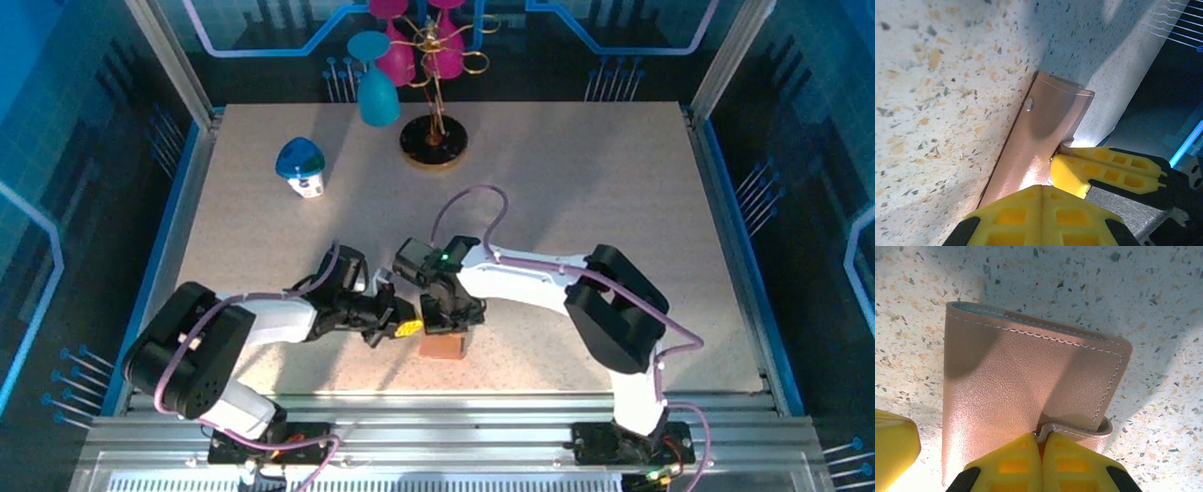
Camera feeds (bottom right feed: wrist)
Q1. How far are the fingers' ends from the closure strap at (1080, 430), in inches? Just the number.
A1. 0.7

